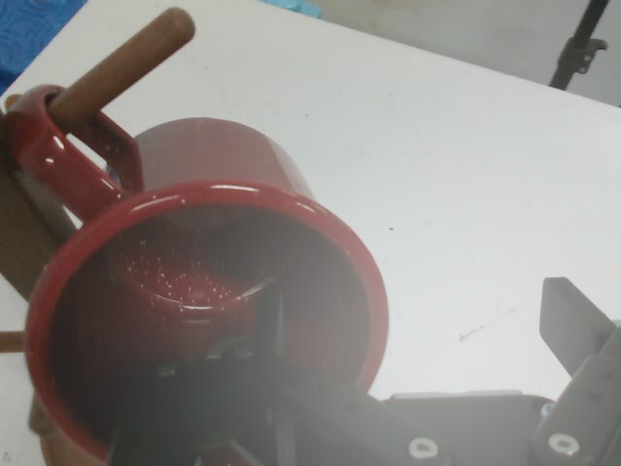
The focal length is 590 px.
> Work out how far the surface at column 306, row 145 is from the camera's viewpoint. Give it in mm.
513 millimetres
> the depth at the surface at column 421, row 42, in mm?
1094 millimetres
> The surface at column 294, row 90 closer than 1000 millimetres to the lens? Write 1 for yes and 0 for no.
1
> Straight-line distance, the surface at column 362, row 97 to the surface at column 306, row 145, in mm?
79 millimetres
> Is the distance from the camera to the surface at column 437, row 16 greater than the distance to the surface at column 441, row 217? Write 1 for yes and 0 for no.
1
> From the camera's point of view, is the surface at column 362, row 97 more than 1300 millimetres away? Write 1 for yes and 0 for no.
0
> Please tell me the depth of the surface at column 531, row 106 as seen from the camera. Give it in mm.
541 millimetres
